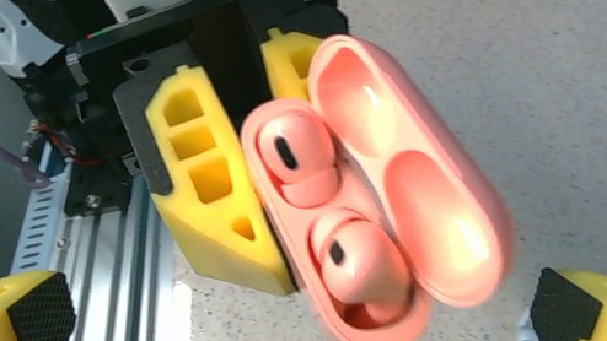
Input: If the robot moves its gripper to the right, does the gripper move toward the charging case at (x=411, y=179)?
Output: Yes.
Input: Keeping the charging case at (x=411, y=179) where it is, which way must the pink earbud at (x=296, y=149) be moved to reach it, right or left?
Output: Right.
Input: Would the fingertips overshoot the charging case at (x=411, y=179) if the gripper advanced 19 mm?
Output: Yes.
